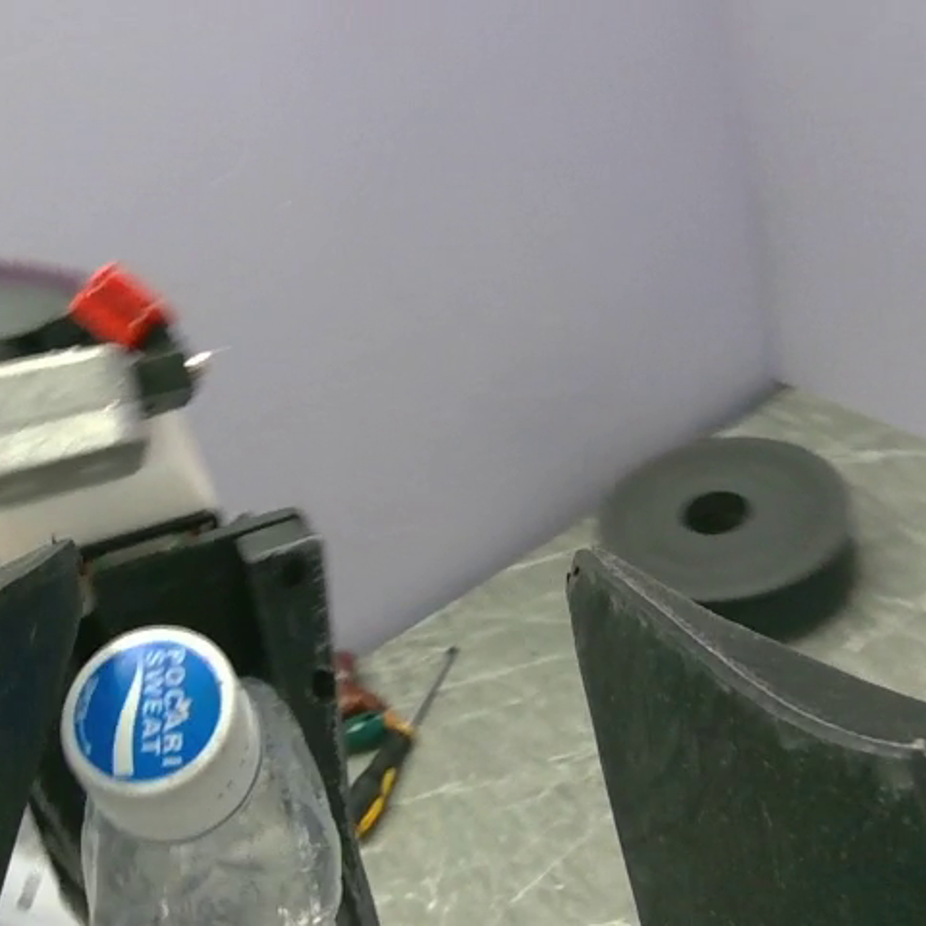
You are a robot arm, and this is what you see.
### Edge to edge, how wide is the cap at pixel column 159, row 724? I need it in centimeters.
3.0

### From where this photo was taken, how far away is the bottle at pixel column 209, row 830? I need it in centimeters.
14.4

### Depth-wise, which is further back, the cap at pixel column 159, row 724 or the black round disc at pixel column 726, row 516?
black round disc

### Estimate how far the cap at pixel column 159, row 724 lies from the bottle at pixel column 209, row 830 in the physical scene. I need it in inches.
0.9

